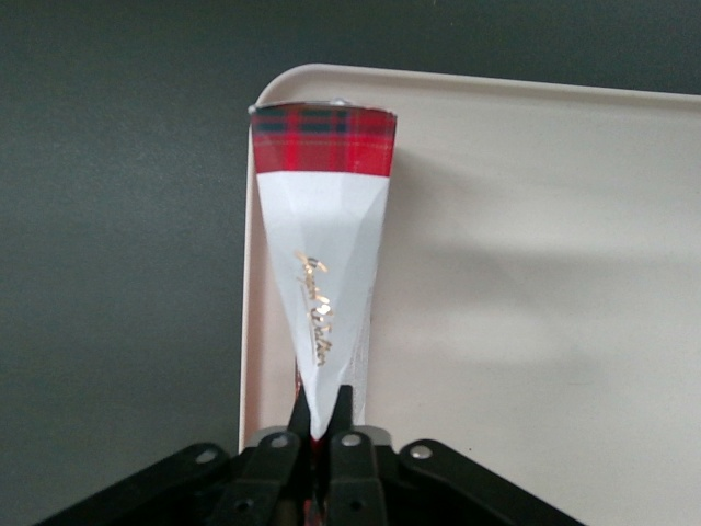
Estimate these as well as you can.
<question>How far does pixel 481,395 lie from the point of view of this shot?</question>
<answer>Around 24.7 centimeters</answer>
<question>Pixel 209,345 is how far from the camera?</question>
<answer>Around 24.1 centimeters</answer>
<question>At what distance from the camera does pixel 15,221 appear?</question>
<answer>Around 22.9 centimeters</answer>
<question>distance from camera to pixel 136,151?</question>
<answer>Around 22.5 centimeters</answer>
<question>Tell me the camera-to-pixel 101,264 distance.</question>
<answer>Around 23.3 centimeters</answer>
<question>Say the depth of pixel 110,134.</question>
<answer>Around 22.3 centimeters</answer>
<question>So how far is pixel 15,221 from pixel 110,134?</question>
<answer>Around 7.1 centimeters</answer>
